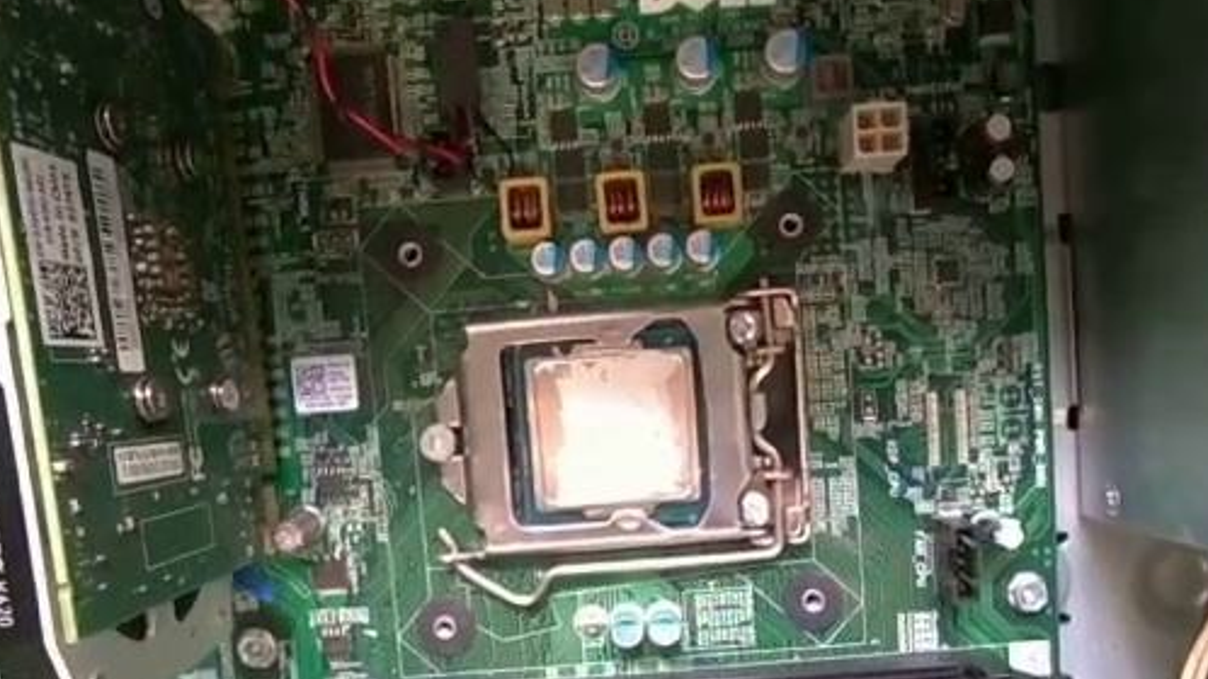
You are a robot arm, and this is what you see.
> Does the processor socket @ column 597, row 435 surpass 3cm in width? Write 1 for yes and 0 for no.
1
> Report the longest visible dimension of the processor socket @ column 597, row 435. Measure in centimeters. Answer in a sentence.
Measured along its longest side, the processor socket @ column 597, row 435 is about 7.3cm.
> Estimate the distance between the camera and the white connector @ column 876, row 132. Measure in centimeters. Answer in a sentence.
The estimated depth of the white connector @ column 876, row 132 from the camera is 17.4cm.
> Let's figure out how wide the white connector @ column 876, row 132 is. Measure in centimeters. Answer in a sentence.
The estimated width of the white connector @ column 876, row 132 is 1.2cm.
